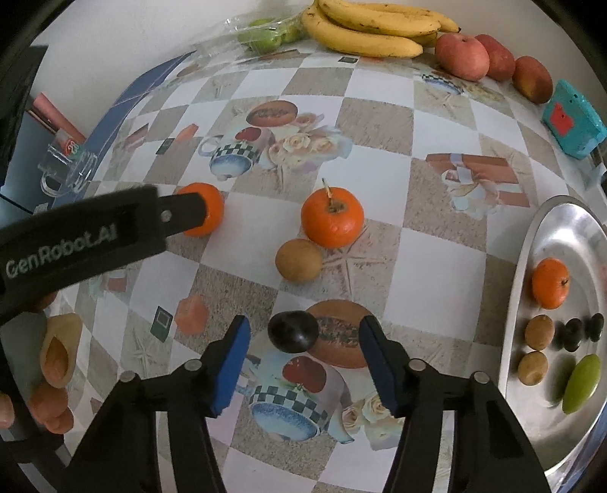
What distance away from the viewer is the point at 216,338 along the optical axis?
143 millimetres

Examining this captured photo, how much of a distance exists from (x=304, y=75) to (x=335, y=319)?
0.25m

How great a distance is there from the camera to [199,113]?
0.22 metres

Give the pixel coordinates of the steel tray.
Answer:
(531, 242)

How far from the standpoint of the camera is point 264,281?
0.487ft

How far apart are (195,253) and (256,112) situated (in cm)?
15.1

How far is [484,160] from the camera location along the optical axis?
0.450ft

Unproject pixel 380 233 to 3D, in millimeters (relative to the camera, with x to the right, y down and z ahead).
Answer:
(50, -17, 142)

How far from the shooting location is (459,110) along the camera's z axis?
0.15 metres

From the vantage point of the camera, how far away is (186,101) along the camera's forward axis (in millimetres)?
230

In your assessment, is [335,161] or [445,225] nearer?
[445,225]

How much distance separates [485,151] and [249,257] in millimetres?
217

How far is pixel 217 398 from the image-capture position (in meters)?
0.06

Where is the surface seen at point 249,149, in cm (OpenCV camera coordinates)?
(-4.6, -9.7, 18.2)

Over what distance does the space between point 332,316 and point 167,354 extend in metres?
0.13

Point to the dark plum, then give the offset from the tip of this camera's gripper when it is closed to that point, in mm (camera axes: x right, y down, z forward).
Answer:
[293,331], offset (-6, -1, -14)

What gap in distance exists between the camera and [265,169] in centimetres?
17.3

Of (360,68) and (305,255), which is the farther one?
(360,68)

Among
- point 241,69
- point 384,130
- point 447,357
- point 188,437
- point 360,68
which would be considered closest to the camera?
point 188,437
